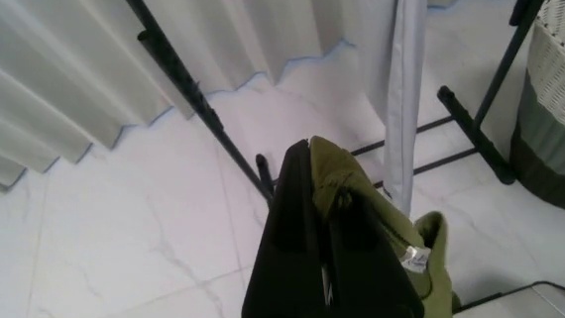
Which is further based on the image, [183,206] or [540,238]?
[183,206]

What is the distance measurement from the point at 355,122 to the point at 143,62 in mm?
838

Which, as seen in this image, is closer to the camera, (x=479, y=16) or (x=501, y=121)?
(x=501, y=121)

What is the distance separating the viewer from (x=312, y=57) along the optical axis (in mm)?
1451

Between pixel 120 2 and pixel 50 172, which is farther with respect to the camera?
pixel 50 172

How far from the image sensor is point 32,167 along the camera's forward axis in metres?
1.46

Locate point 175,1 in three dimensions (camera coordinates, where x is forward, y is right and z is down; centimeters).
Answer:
(109.8, -36.5, -54.3)

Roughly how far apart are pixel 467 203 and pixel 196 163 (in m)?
1.00

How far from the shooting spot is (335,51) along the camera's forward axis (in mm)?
1446

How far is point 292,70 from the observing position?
144.8 centimetres

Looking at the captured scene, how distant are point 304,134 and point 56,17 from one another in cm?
93.1

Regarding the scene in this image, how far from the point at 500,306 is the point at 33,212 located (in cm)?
170.9

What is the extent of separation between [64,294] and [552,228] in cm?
161.9

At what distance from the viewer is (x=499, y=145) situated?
3.430 ft

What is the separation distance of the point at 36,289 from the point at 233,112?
1.02 meters

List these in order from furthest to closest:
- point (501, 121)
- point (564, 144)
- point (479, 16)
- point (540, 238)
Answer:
point (479, 16), point (501, 121), point (540, 238), point (564, 144)

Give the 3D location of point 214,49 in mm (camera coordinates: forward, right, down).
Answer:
(1272, -268, -437)

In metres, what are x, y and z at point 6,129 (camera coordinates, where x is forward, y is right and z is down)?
(1.285, -1.113, -0.120)

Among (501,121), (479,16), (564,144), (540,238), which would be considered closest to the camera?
(564,144)

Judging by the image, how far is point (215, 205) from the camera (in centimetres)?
121.3

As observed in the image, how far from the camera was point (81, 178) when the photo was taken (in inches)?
56.47

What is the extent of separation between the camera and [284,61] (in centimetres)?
143.0

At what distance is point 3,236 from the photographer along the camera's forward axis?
1363 millimetres
